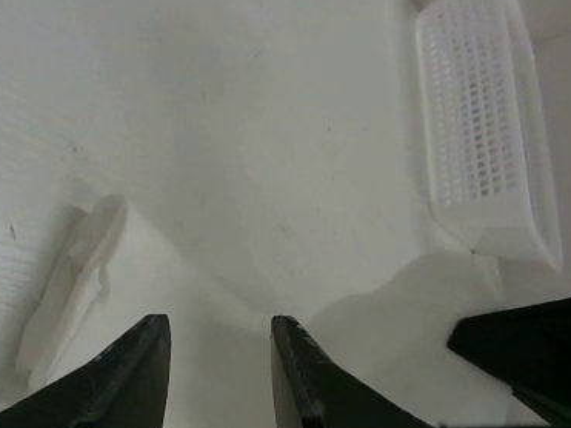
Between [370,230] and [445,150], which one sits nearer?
[370,230]

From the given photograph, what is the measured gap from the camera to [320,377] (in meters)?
0.099

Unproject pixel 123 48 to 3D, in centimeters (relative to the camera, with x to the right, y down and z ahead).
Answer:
(-8.0, -8.1, 29.7)

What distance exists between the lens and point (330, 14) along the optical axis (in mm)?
537

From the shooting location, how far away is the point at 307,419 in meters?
0.083

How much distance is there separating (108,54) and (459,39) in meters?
0.528

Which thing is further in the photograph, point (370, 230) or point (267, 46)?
point (370, 230)

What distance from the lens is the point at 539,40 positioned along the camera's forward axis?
0.910 meters

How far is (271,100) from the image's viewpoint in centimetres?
41.8

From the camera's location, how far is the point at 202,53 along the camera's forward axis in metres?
0.357

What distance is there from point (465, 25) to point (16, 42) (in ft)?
1.919

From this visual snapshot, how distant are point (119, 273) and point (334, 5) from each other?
1.234ft

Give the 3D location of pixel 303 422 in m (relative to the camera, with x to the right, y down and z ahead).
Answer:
(0.003, 0.030, 0.084)

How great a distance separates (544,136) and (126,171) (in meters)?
0.729

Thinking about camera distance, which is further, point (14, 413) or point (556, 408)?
point (556, 408)

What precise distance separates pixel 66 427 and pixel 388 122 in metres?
0.569

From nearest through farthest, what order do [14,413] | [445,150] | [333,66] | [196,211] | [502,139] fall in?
[14,413] < [196,211] < [333,66] < [502,139] < [445,150]

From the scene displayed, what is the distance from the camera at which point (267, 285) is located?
0.368m

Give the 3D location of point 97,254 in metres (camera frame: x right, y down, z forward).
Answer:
(-0.079, 0.017, 0.248)

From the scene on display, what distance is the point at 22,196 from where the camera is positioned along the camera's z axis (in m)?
0.228

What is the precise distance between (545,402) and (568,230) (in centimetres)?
66.9

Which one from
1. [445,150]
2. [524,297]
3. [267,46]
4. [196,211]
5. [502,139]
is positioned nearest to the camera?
[196,211]

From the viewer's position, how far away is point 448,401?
0.791ft
